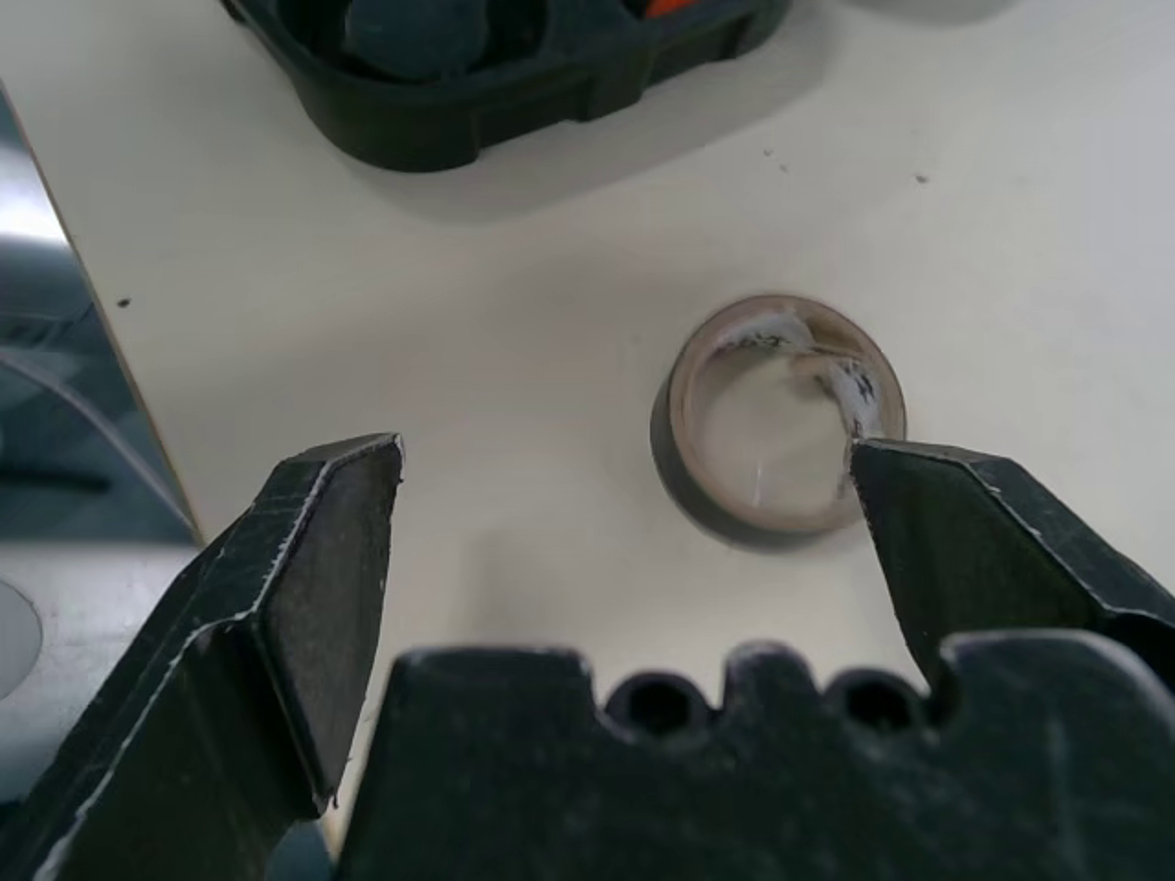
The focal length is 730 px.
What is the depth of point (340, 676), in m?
0.07
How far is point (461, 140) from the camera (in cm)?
16.0
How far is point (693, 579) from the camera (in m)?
0.14
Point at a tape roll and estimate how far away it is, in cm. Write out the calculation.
Pixel: (827, 349)
Endpoints: (712, 531), (839, 314)
Apparent span = √((839 - 712)² + (531 - 314)²) = 251 px
True span ≈ 5.5 cm
Distance = focal length × true span / apparent span = 730 × 5.5 / 251 = 16.0 cm
